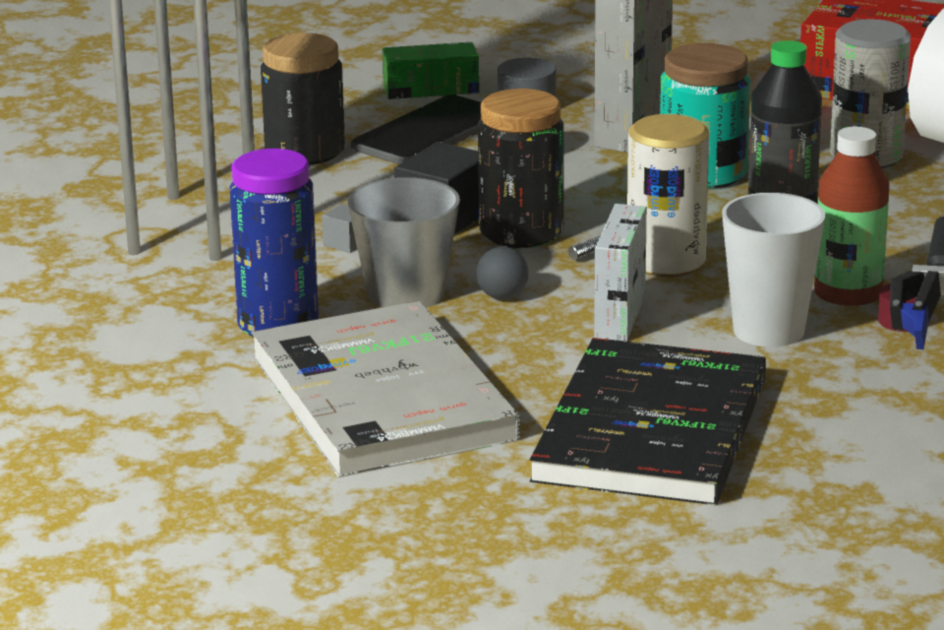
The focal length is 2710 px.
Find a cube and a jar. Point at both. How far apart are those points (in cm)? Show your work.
Cube: pixel (338, 229), depth ≈ 229.0 cm
Jar: pixel (273, 239), depth ≈ 210.1 cm
Difference in the image plane ≈ 4.3 cm
Depth difference = 229.0 - 210.1 = 18.9 cm
Total distance = sqrt(difference in the image plane^2 + depth difference^2) = sqrt(4.3^2 + 18.9^2) = 19.4 cm
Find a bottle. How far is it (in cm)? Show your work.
Position in the image: (786, 126)
Edge pixels: (751, 119), (820, 122)
Apparent span = sqrt((820 - 751)^2 + (122 - 119)^2) = 69 px
Physical span ≈ 5.9 cm
Depth = focal length * physical span / apparent span = 2710 * 5.9 / 69 = 231.7 cm
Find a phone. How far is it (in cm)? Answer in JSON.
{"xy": [422, 129], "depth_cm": 251.6}
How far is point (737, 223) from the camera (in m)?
2.136
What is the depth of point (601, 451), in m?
1.942
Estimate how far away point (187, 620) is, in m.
1.783
